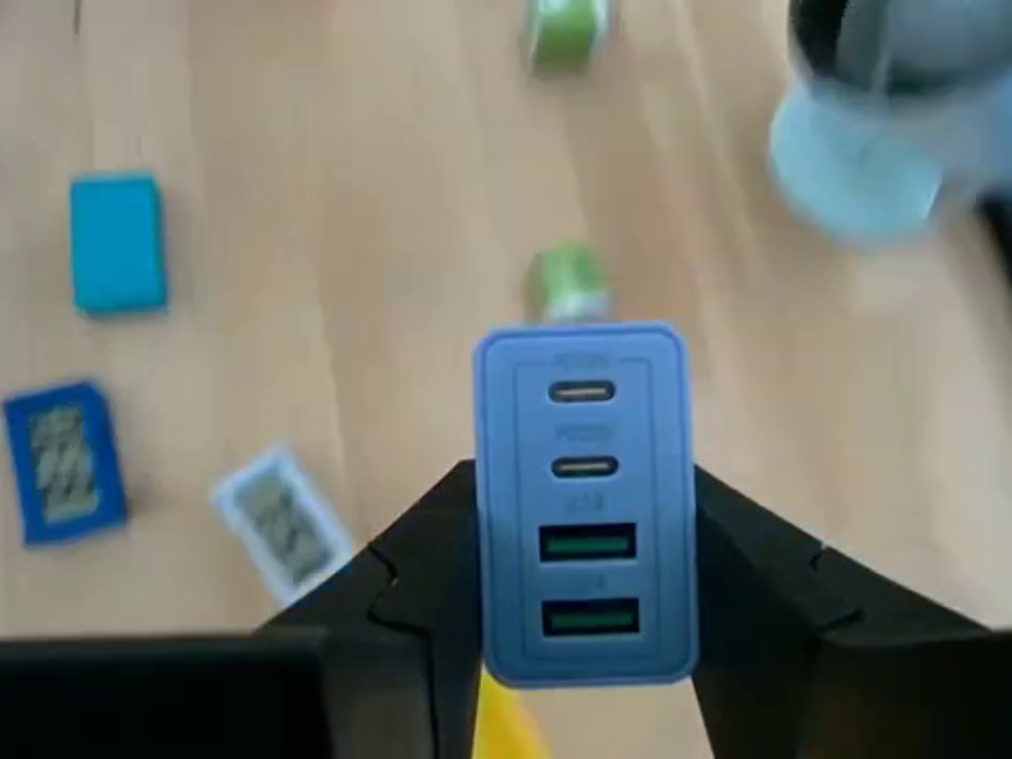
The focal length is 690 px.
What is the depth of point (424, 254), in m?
0.341
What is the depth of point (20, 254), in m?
0.308
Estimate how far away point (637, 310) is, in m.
0.352
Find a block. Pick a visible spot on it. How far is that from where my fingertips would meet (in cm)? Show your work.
Where the fingertips would meet: pixel (584, 491), depth ≈ 10.9 cm
Block: pixel (121, 277), depth ≈ 29.7 cm
Forward = object depth − fingertip depth = 29.7 − 10.9 = 18.8 cm
Right of the fingertips ≈ -18.3 cm
Down from the fingertips ≈ -6.1 cm
Distance = √(forward² + right² + down²) = √(18.8² + (-18.3)² + (-6.1)²) = 26.9 cm
